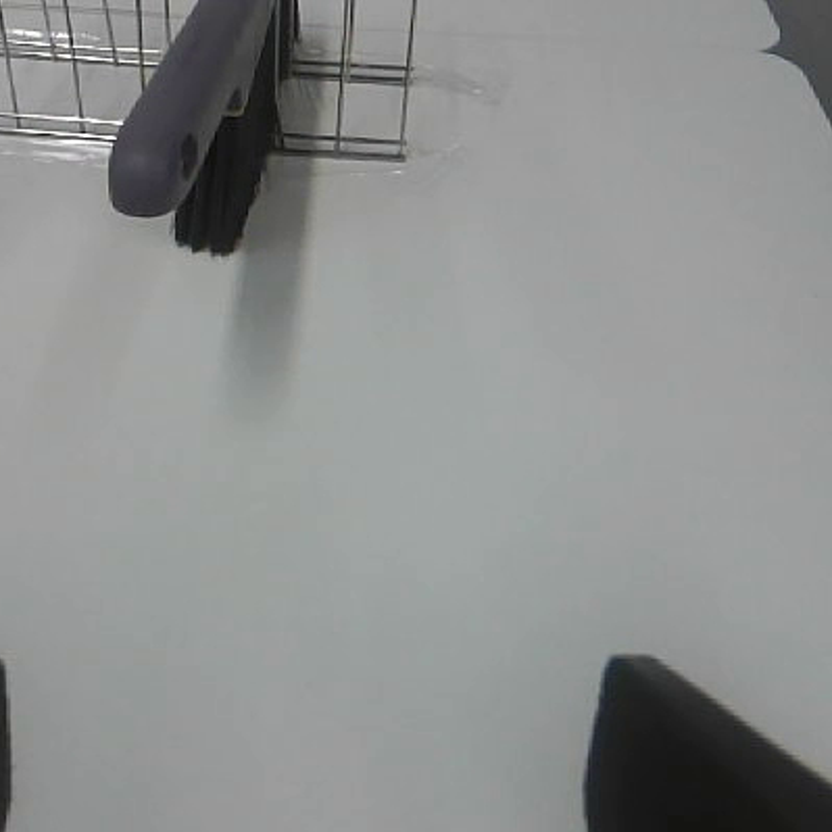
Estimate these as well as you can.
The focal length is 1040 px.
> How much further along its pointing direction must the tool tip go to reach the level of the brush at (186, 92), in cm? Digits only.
33.6
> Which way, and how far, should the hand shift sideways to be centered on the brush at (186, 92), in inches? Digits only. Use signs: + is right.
-1.5
